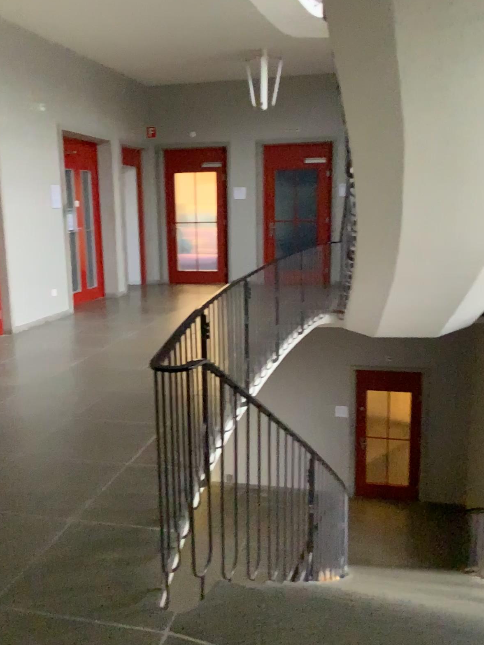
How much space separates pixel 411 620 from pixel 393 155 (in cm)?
299

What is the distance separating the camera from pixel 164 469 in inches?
96.2

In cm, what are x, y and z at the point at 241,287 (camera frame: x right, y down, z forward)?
(0, -25, 471)

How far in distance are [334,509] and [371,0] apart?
331 cm

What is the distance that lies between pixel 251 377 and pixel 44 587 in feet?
8.58

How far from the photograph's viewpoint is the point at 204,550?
9.31 ft

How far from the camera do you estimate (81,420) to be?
14.2 ft

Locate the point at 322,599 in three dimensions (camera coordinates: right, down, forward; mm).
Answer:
(294, 1017, 2417)

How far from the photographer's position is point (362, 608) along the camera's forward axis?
7.79 feet

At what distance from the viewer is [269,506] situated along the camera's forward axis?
3.20 metres

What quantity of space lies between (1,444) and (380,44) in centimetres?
316

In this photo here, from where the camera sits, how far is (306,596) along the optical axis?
2438 millimetres

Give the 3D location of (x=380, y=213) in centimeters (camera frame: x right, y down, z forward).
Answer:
(101, -80, 480)

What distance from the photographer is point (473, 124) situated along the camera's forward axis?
4.00 m

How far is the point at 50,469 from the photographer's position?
11.6ft

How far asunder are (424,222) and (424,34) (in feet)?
5.67

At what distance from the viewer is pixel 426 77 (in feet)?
12.0
